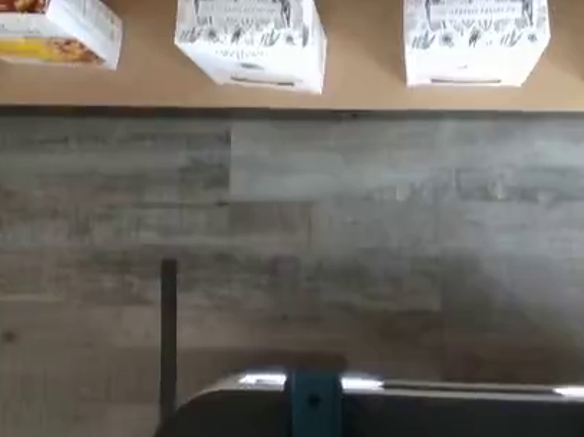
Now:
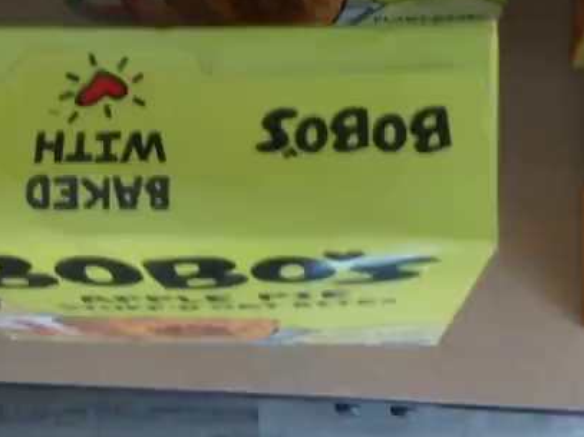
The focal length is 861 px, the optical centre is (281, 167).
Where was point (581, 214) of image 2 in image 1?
out of view
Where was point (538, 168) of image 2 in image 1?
out of view
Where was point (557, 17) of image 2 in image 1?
out of view
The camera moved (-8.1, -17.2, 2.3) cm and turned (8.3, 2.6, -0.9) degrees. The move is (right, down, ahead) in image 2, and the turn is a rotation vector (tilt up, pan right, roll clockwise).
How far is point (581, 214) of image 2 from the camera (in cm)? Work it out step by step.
Match in image 1: out of view, so can't triangulate
Estimated depth ≈ 30.8 cm
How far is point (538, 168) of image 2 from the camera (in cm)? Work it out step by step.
Match in image 1: out of view, so can't triangulate
Estimated depth ≈ 31.4 cm
